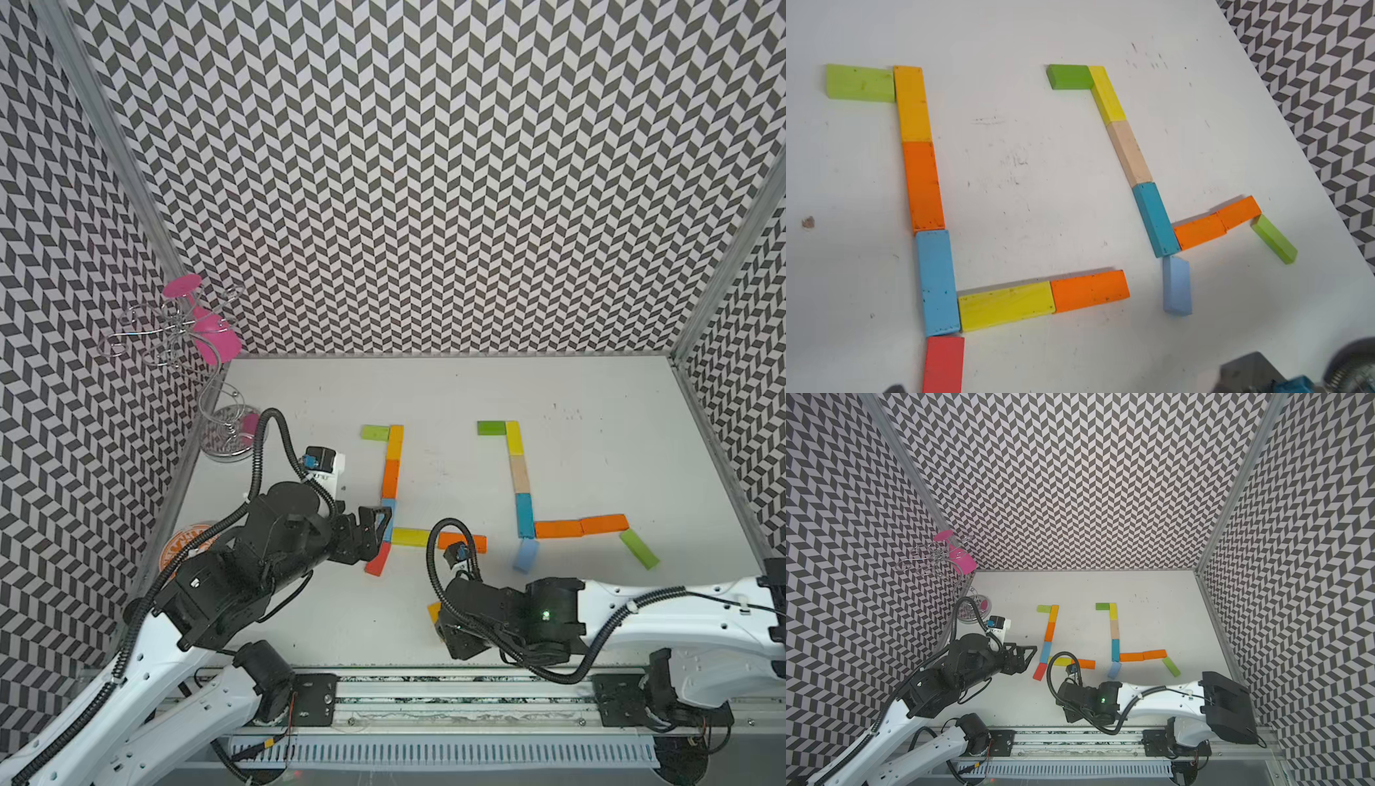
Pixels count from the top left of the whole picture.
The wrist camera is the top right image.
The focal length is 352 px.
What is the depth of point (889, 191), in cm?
34.1
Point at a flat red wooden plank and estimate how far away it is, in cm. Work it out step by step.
Position in the image: (940, 381)
Edges: (923, 380), (962, 382)
Size in the image = √((962 − 923)² + (382 − 380)²) = 39 px
Real size ≈ 3.1 cm
Depth = focal length × real size ÷ size in the image = 352 × 3.1 ÷ 39 = 28.0 cm
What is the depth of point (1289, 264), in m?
0.515
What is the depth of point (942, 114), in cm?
39.9
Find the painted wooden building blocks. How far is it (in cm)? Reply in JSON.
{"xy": [924, 184], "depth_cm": 34.1}
